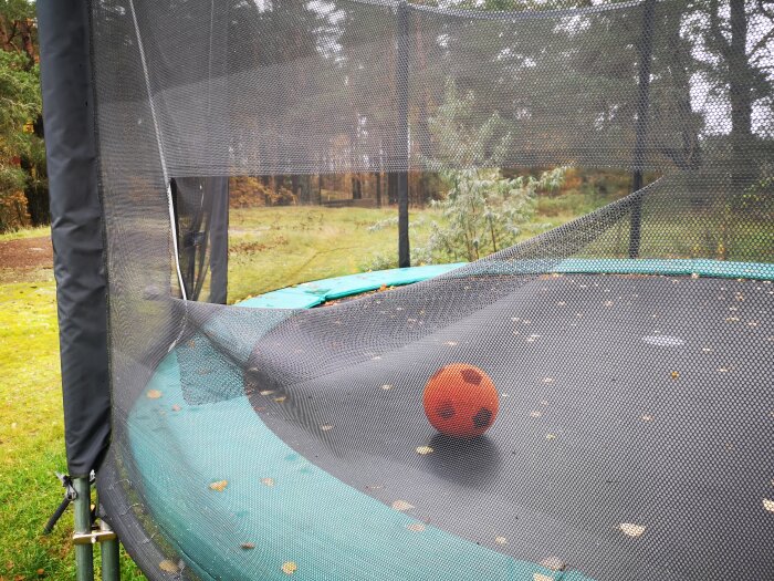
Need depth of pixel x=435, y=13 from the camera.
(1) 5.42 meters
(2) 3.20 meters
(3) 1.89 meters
(3)
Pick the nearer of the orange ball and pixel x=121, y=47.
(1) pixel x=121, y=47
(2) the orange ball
(2)
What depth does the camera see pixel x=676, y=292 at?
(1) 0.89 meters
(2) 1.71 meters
(2)
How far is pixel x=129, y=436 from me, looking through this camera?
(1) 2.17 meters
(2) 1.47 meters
(1)
